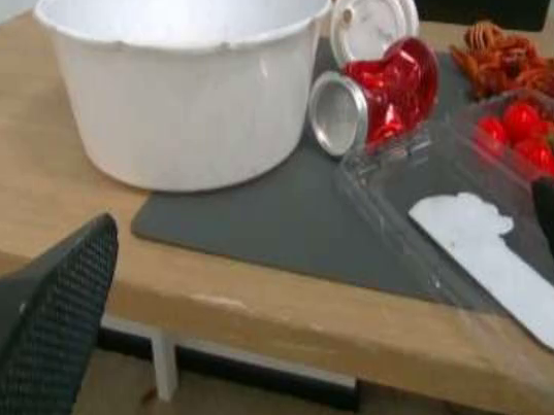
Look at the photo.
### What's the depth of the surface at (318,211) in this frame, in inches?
14 inches

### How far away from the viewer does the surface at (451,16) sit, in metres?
0.72 metres

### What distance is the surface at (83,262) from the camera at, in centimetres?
10 centimetres

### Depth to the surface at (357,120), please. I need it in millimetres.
381 millimetres

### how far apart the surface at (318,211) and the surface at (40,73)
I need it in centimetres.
36 centimetres

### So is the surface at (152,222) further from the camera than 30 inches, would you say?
nope

